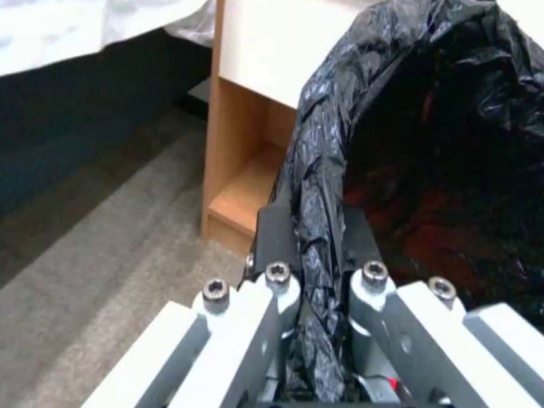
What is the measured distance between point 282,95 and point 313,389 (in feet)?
1.360

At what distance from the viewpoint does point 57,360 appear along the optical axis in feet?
1.453

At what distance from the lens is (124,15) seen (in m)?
0.318

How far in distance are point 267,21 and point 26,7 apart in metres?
0.279

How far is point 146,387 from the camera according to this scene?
0.066 metres

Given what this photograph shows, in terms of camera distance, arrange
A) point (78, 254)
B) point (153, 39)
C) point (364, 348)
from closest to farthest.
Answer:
1. point (364, 348)
2. point (153, 39)
3. point (78, 254)

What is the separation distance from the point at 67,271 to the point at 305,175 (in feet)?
1.885

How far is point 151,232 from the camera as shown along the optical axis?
638 mm

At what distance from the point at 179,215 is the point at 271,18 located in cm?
39.5

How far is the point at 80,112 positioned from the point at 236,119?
290 millimetres

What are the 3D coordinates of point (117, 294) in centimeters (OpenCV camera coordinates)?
(-26.5, 11.6, 53.0)

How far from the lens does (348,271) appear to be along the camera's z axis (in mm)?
100

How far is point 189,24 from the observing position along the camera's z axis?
0.501 m

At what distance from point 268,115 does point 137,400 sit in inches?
31.15

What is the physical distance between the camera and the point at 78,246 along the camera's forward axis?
58.1cm

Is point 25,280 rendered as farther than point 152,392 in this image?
Yes

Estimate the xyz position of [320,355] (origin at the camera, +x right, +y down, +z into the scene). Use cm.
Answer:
(1.4, 3.3, 8.8)

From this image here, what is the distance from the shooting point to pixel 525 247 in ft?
0.588

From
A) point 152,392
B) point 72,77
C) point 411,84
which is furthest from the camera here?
point 72,77

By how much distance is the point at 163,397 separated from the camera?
0.071 meters

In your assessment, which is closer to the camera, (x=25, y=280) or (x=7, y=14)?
(x=7, y=14)

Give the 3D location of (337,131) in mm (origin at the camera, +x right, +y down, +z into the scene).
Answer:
(25, -21, 116)

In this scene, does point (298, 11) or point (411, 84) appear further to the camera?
point (298, 11)
